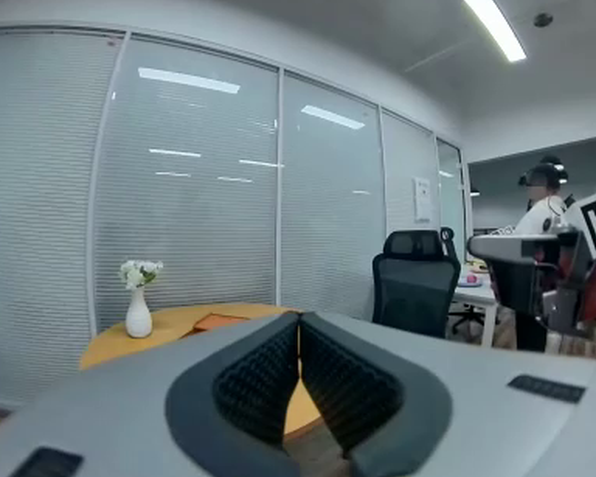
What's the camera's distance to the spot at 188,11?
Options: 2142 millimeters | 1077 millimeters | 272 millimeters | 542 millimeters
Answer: 1077 millimeters
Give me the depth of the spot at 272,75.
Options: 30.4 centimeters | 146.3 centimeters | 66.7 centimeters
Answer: 146.3 centimeters
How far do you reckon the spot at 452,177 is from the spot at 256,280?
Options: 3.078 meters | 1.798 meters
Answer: 3.078 meters
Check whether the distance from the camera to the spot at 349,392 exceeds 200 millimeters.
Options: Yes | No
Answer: No
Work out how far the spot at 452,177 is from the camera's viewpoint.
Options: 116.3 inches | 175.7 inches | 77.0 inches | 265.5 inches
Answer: 116.3 inches
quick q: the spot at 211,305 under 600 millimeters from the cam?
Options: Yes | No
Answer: No
